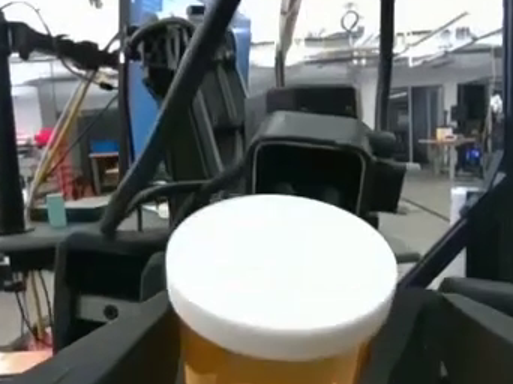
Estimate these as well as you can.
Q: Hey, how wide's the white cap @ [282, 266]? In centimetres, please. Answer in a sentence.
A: A grasp on the white cap @ [282, 266] requires a jaw opening of about 4.1cm.
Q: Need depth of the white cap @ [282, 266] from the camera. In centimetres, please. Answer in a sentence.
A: The white cap @ [282, 266] has a depth from the camera of 9.0cm.
